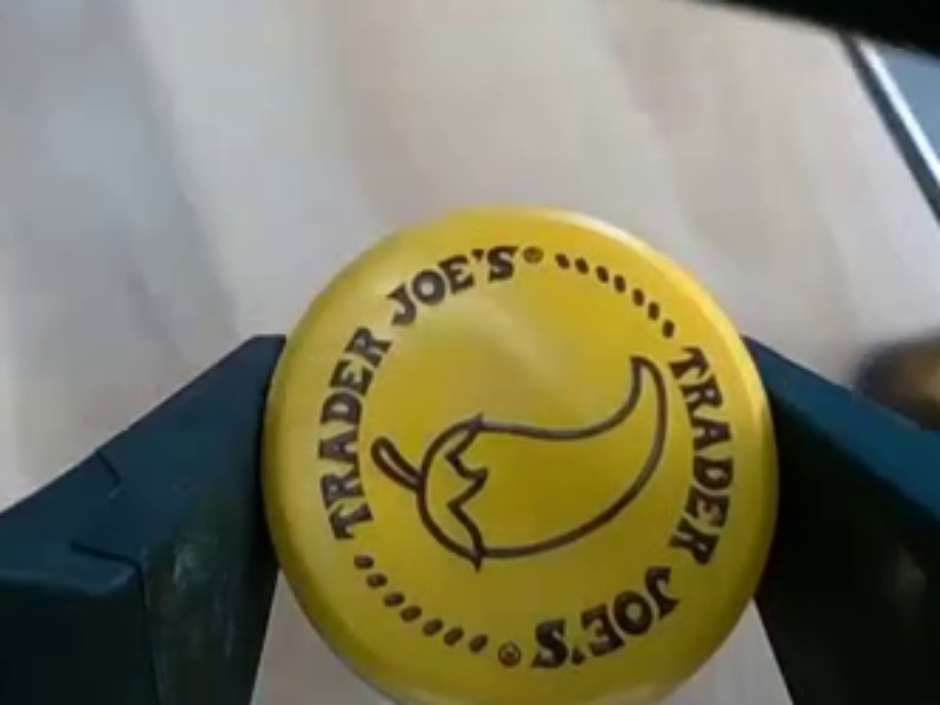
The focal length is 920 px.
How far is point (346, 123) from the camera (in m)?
0.252
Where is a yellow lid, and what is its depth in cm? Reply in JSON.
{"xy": [522, 451], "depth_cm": 7.8}
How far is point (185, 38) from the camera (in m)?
0.254
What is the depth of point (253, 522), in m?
0.083
